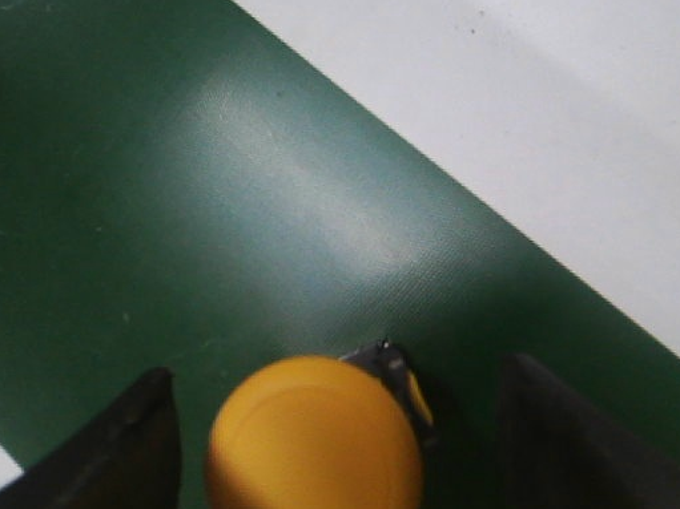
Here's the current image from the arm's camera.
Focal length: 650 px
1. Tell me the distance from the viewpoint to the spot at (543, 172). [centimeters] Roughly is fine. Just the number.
26
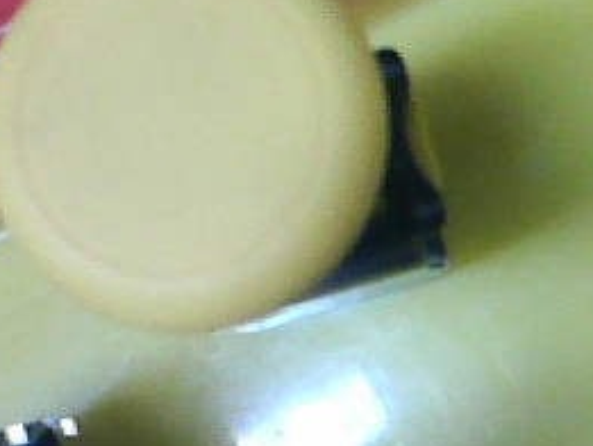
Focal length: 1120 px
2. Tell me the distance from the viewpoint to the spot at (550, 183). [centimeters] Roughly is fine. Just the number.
18
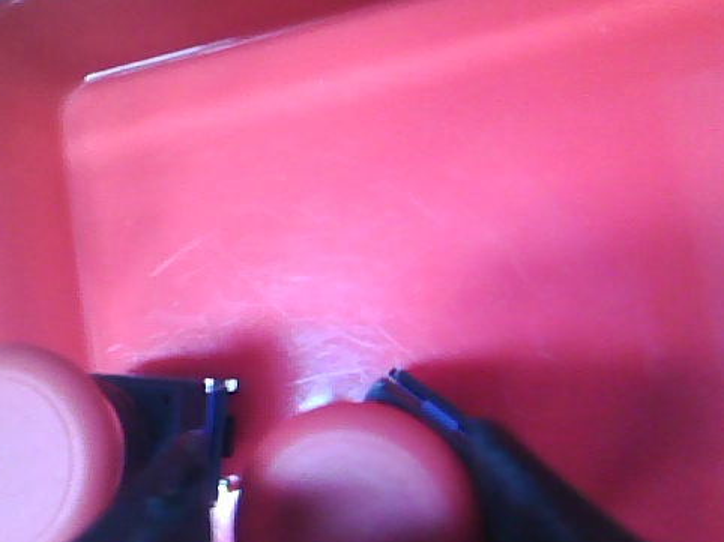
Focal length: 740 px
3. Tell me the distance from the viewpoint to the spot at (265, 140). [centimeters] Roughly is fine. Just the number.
20
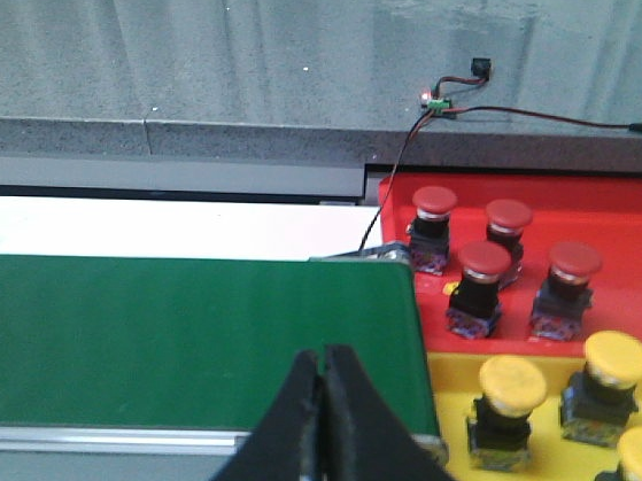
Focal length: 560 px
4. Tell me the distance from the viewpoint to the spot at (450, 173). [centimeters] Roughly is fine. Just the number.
59
